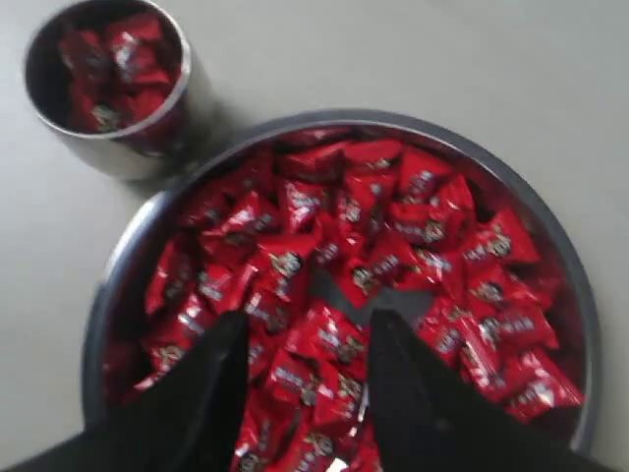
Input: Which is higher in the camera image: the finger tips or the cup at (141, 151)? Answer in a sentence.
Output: The cup at (141, 151) is higher in the camera image.
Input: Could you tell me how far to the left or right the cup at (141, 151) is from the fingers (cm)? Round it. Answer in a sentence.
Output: The off-center distance of the cup at (141, 151) from the gripper centerline is 7 cm to the left.
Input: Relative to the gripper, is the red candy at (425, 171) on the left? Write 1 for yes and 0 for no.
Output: 0
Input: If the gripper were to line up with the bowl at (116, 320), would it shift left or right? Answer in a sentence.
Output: From the hand's current position, the bowl at (116, 320) is to the left.
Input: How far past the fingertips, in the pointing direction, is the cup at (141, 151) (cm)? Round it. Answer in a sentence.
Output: Counting only the direction the gripper points, the cup at (141, 151) is ahead of the jaw tips by 10 cm.
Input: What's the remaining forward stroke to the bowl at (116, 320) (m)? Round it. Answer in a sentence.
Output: The forward offset of the bowl at (116, 320) from the gripper's fingertips along the gripper's axis is 0.09 m.
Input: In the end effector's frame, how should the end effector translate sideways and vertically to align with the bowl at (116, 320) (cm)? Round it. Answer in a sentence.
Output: It's 9 cm to the left and 5 cm down in the gripper's frame.
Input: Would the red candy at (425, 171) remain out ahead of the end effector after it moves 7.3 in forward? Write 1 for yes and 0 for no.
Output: 0
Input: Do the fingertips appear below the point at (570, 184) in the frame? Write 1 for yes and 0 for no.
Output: 1.
